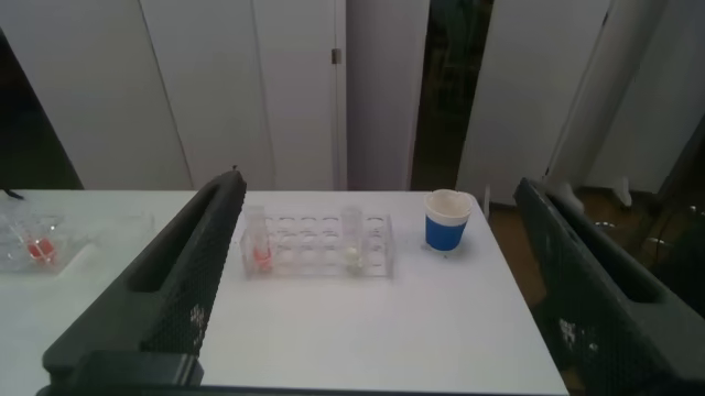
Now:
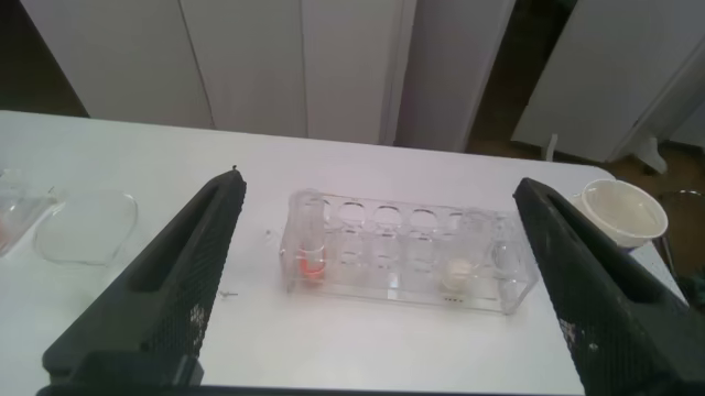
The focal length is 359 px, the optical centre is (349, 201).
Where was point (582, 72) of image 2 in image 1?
[494, 136]
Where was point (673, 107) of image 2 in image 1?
[573, 157]
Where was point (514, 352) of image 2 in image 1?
[391, 297]
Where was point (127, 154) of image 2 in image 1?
[139, 210]
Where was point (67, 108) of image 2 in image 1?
hidden
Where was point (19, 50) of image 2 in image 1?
[26, 160]
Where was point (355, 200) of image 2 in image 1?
[288, 216]
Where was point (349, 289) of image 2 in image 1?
[288, 273]
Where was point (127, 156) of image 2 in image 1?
[139, 211]
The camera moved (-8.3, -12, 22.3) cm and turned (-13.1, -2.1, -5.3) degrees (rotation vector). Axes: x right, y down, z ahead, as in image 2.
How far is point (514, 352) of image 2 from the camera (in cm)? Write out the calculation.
Match in image 1: (391, 297)
Lens distortion: small
Without the rotation = (391, 297) rotated by (13.1, 2.1, 5.3) degrees = (398, 217)
Parallax in y = 217 - 352 = -135 px
Pixels from centre = 217 - 201 = 16 px
Depth = (focal length × move down - pixels from centre × move ahead) / parallax = (359 × (-12) - 16 × 22.3) / (-135) = (-4308 - 356.8) / (-135) = -4664.8 / (-135) = 34.6 cm
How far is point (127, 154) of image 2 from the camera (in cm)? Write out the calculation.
Match in image 1: (139, 210)
Lens distortion: small
Without the rotation = (139, 210) rotated by (13.1, 2.1, 5.3) degrees = (155, 108)
Parallax in y = 108 - 154 = -46 px
Pixels from centre = 108 - 201 = -93 px
Depth = (focal length × move down - pixels from centre × move ahead) / parallax = (359 × (-12) - (-93) × 22.3) / (-46) = (-4308 - (-2073.9)) / (-46) = -2234.1 / (-46) = 48.6 cm
